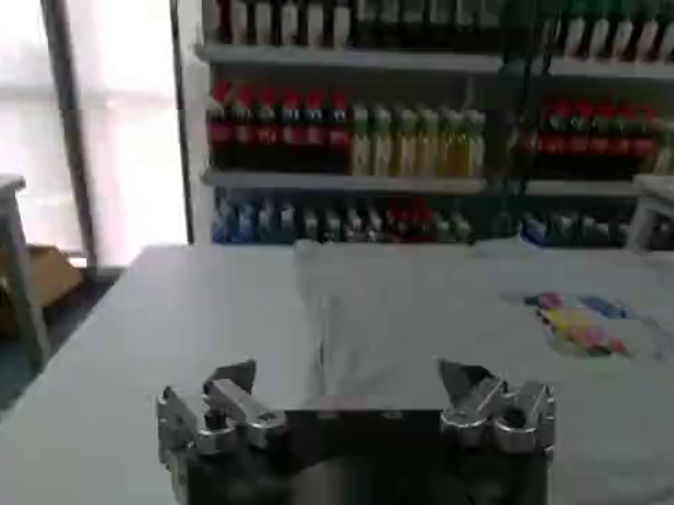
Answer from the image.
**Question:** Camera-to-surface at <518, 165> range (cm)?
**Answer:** 134.0 cm

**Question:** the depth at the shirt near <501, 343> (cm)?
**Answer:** 47.2 cm

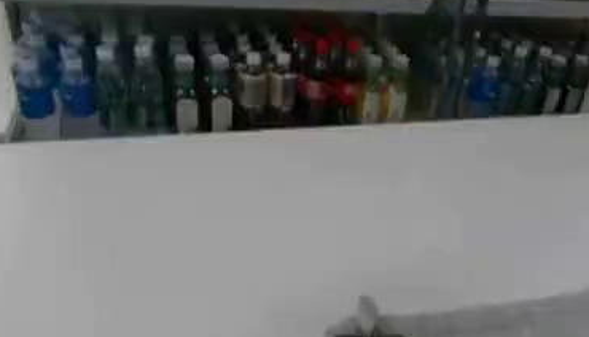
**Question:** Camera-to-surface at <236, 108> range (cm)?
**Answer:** 122.1 cm

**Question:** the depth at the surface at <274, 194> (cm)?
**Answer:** 34.0 cm

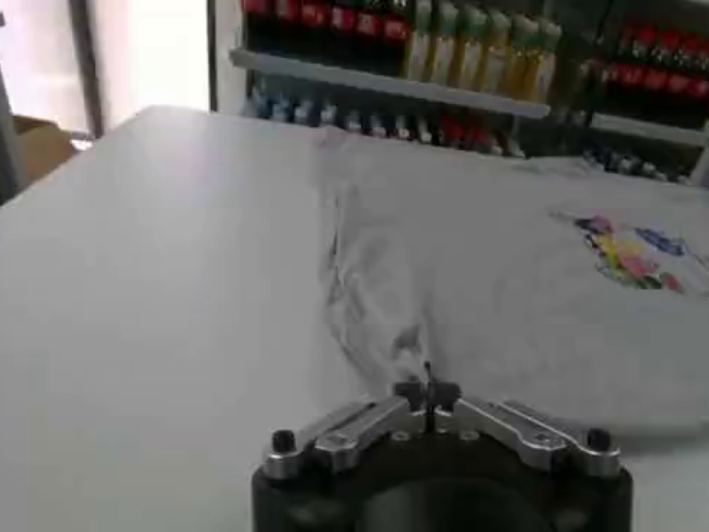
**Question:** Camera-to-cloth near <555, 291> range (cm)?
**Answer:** 36.9 cm

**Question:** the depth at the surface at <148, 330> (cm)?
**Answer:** 28.3 cm

